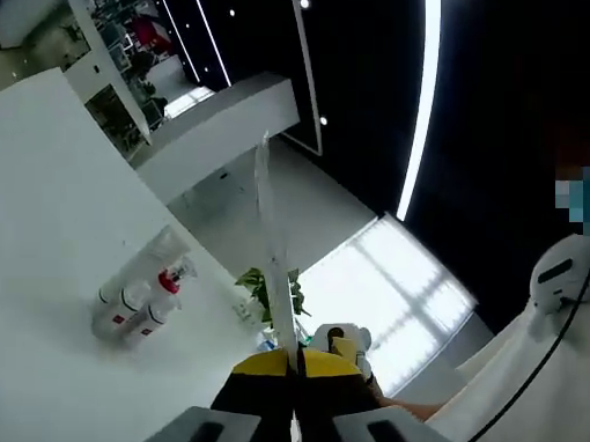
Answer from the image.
Say which is nearer to the lens: the spot at (421,378) or the spot at (463,294).
1. the spot at (463,294)
2. the spot at (421,378)

2. the spot at (421,378)

Does the gap between the lens and the spot at (234,90) exceed 1 m?
1. No
2. Yes

2. Yes

For this image, determine the depth of the spot at (170,88).
1. 4.95 m
2. 9.43 m

1. 4.95 m

How far is the spot at (363,322) from me, looking through this camera?
1. 5.04 m
2. 2.38 m

2. 2.38 m

How much distance separates the camera from the spot at (356,241)?
1. 4.24 m
2. 2.92 m
3. 8.96 m
4. 6.16 m

2. 2.92 m

Please report the distance between the lens and the spot at (174,93).
1. 4.98 m
2. 23.55 m
3. 51.23 m
4. 10.82 m

1. 4.98 m

